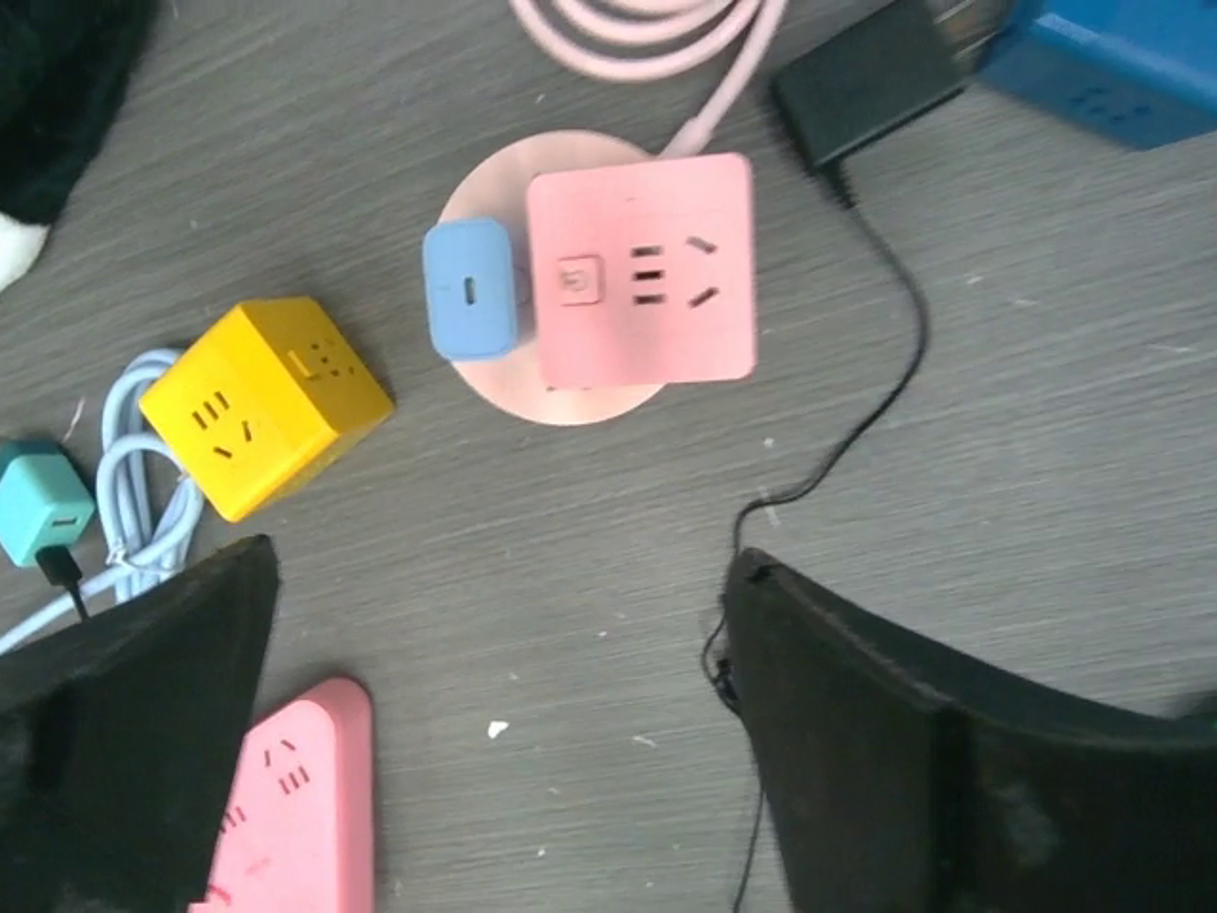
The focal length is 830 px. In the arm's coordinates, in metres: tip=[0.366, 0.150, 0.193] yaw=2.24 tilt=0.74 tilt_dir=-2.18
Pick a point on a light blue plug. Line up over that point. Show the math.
Light blue plug: at (470, 276)
Going straight down, the gripper lands at: (620, 436)
Gap right in the picture ≈ -0.037 m
Gap up in the picture ≈ 0.056 m
Picture right, in the arm's axes = (cos(yaw), sin(yaw)) = (cos(2.24), sin(2.24)) = (-0.620, 0.784)
Picture up, in the arm's axes = (-sin(yaw), cos(yaw)) = (-0.784, -0.620)
Move = gap right × picture right + gap up × picture up = -0.037 × (-0.620, 0.784) + 0.056 × (-0.784, -0.620) = (-0.021, -0.064) m
Target = tip + move = (0.366, 0.150) + (-0.021, -0.064) = (0.345, 0.086) m
Length of the move = √((-0.021)² + (-0.064)²) = 0.067 m
Lined up to begin with (within 0.02 m)? 0.067 ≥ 0.02, so no
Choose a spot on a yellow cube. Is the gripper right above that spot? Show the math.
Yellow cube: at (269, 400)
Going straight down, the gripper lands at: (620, 436)
Gap right in the picture ≈ -0.115 m
Gap up in the picture ≈ 0.016 m
Picture right, in the arm's axes = (cos(yaw), sin(yaw)) = (cos(2.24), sin(2.24)) = (-0.620, 0.784)
Picture up, in the arm's axes = (-sin(yaw), cos(yaw)) = (-0.784, -0.620)
Move = gap right × picture right + gap up × picture up = -0.115 × (-0.620, 0.784) + 0.016 × (-0.784, -0.620) = (0.059, -0.100) m
Target = tip + move = (0.366, 0.150) + (0.059, -0.100) = (0.425, 0.050) m
Length of the move = √(0.059² + (-0.100)²) = 0.116 m
Lined up (within 0.02 m)? 0.116 ≥ 0.02, so no
